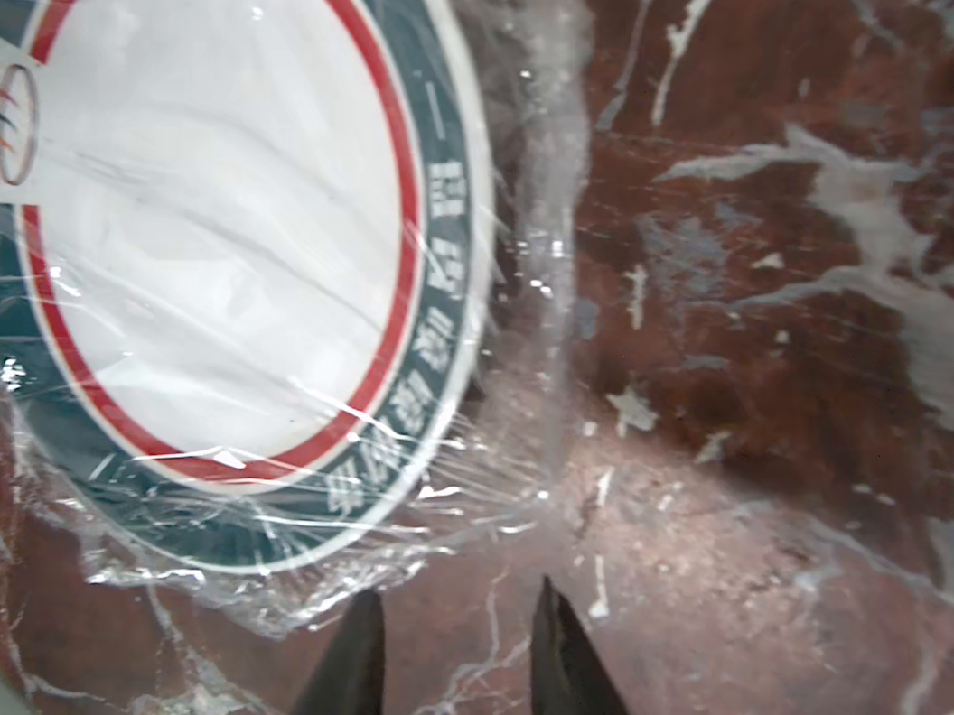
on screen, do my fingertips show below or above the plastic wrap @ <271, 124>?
The fingertips appear below the plastic wrap @ <271, 124> in the photo.

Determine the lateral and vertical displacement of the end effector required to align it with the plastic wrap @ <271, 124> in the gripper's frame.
It's 4.7cm left and 5.0cm up in the gripper's frame.

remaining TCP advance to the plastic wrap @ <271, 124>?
Something like 8.9cm.

